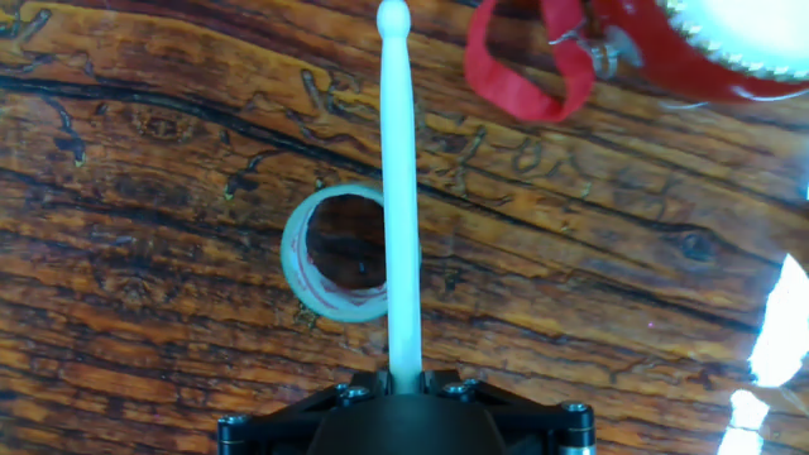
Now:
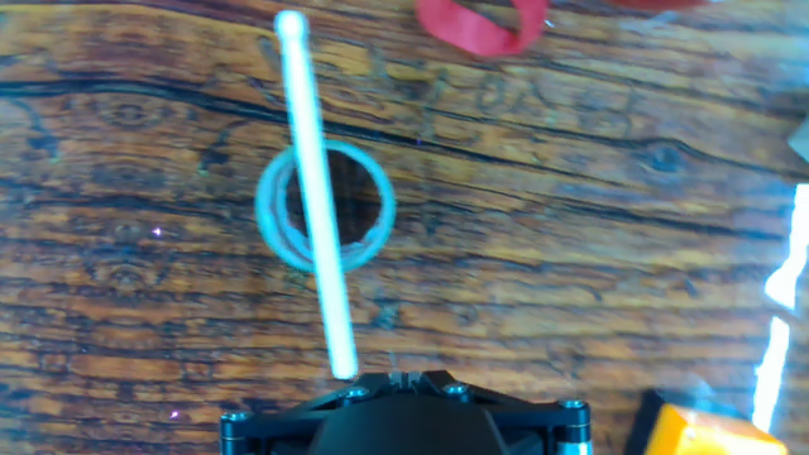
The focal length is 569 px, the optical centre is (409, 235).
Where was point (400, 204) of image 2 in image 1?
[423, 254]
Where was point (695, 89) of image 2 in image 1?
[733, 180]
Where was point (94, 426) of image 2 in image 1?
[75, 438]
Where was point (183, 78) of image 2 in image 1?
[221, 101]
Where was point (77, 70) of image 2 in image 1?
[115, 77]
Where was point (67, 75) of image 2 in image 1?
[104, 80]
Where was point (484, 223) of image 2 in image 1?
[506, 285]
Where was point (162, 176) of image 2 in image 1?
[186, 194]
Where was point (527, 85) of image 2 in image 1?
[565, 153]
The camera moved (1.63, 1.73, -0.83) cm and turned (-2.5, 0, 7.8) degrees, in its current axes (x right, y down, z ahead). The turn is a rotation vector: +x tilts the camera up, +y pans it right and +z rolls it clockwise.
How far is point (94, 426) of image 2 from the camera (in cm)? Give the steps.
In image 1: (75, 438)
Lens distortion: small
Corrected for the turn = (75, 438) rotated by (2.5, 0, -7.8) degrees = (109, 453)
Disparity in y = 453 - 426 = 27 px
Pixels from centre = 453 - 235 = 218 px
Depth = (focal length · move down - pixels from centre · move ahead) / disparity = (569 · 1.73 - 218 · (-0.83)) / 27 = (984.37 - (-180.94)) / 27 = 1165.31 / 27 = 43.2 cm
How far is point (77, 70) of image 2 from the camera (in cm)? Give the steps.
In image 1: (115, 77)
Lens distortion: small
Corrected for the turn = (115, 77) rotated by (2.5, 0, -7.8) degrees = (91, 92)
Disparity in y = 92 - 70 = 22 px
Pixels from centre = 92 - 235 = -143 px
Depth = (focal length · move down - pixels from centre · move ahead) / disparity = (569 · 1.73 - (-143) · (-0.83)) / 22 = (984.37 - 118.69) / 22 = 865.68 / 22 = 39.3 cm
